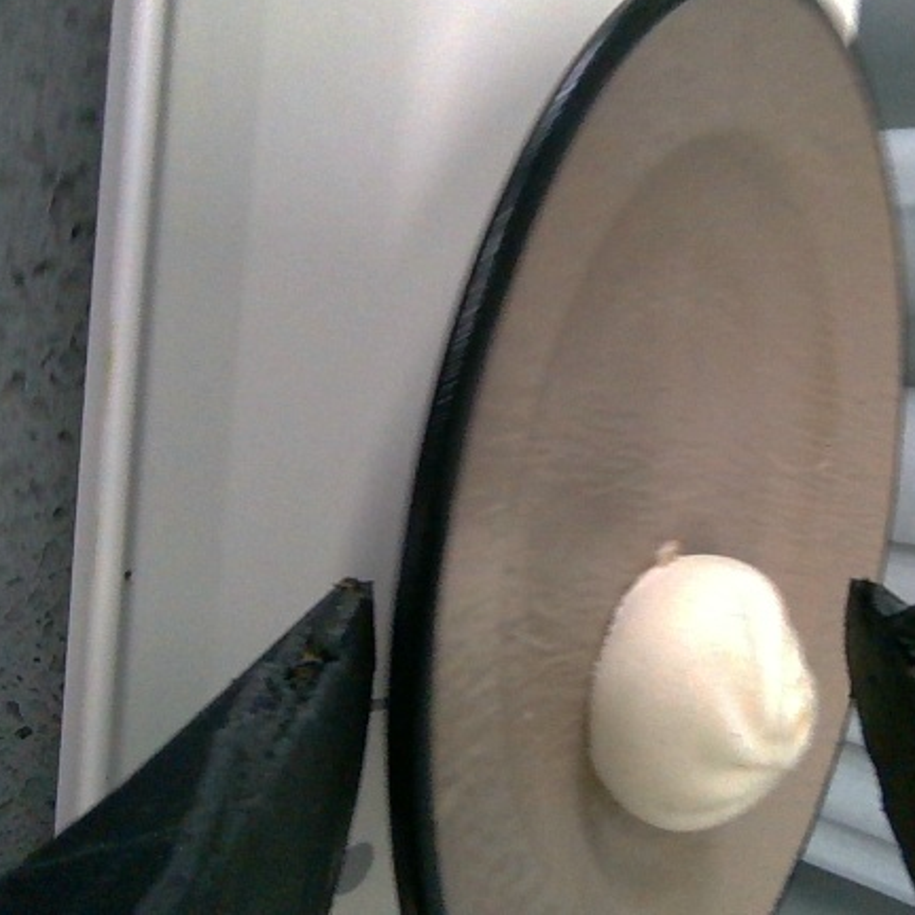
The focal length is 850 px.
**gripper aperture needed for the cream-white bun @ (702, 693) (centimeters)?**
About 4.7 cm, judging by the image.

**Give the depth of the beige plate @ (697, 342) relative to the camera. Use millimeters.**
193 mm.

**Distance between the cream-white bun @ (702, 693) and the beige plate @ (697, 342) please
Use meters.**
Straight line: 0.078 m.

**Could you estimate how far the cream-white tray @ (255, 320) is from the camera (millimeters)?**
That's 124 mm.

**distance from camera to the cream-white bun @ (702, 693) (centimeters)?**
Its depth is about 16.1 cm.

